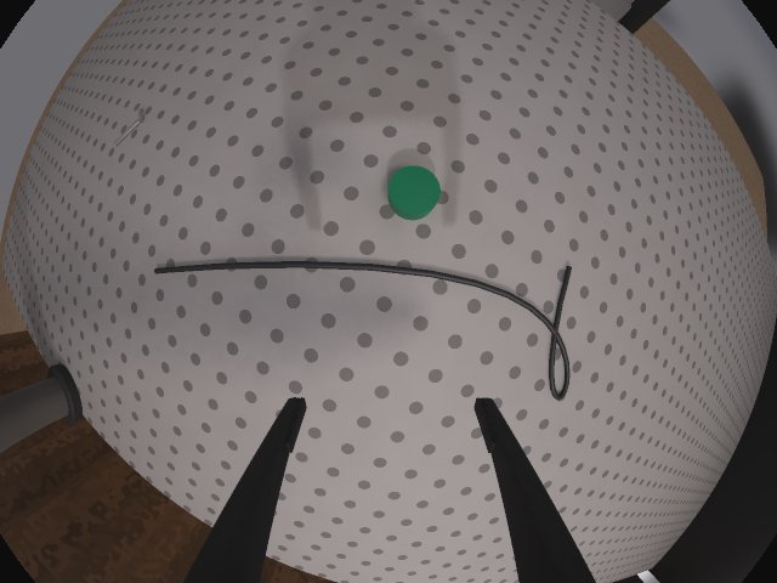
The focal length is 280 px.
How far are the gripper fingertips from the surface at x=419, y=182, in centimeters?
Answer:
14.8 cm
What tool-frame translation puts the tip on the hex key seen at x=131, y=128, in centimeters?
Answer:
Left 29.9 cm / up 20.0 cm / forward 15.0 cm
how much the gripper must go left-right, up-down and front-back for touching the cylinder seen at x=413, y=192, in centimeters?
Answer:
Right 1.6 cm / up 9.0 cm / forward 10.8 cm
